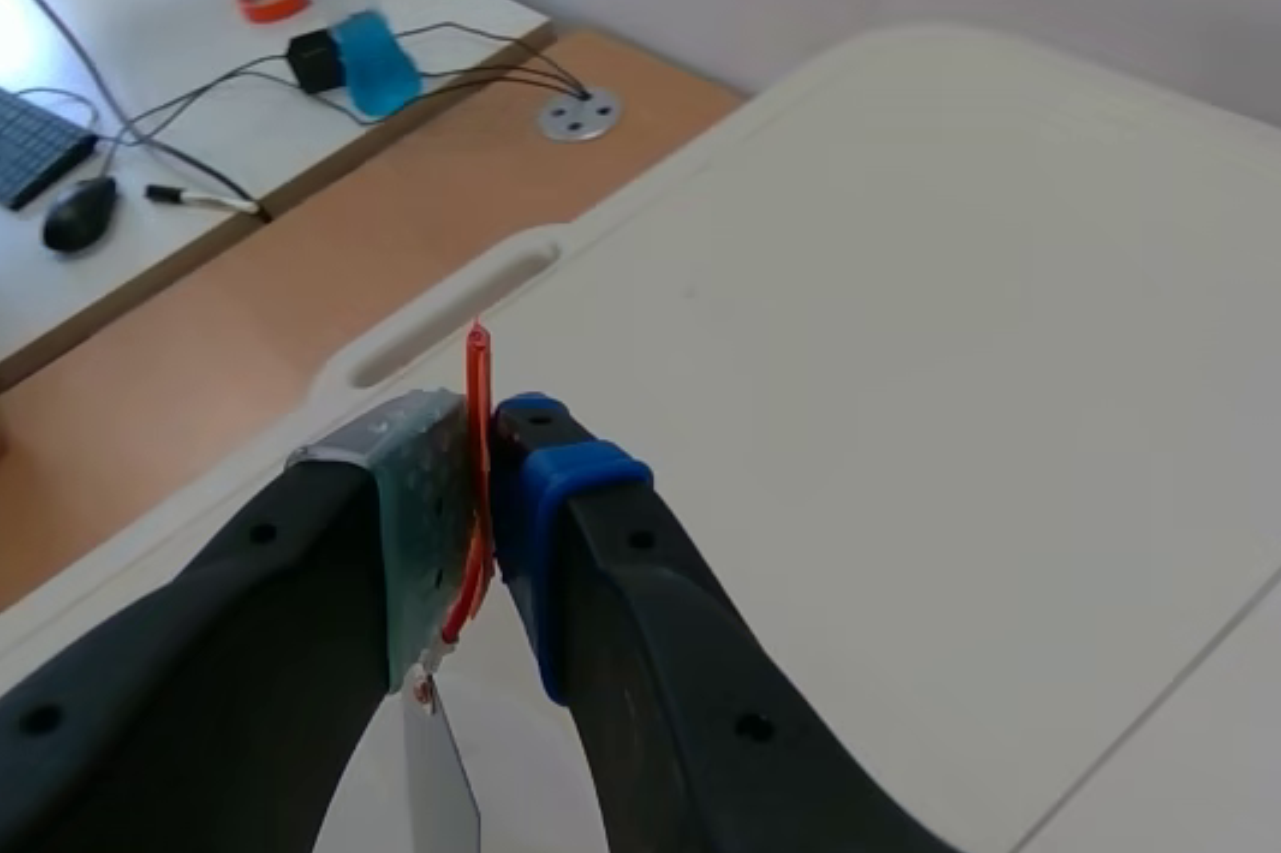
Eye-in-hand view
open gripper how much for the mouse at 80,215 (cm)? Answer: 5.7 centimetres.
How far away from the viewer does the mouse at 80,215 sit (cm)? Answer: 85.9 centimetres.
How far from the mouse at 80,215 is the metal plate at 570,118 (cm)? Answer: 45.9 centimetres.
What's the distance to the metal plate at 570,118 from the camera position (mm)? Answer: 842 millimetres.
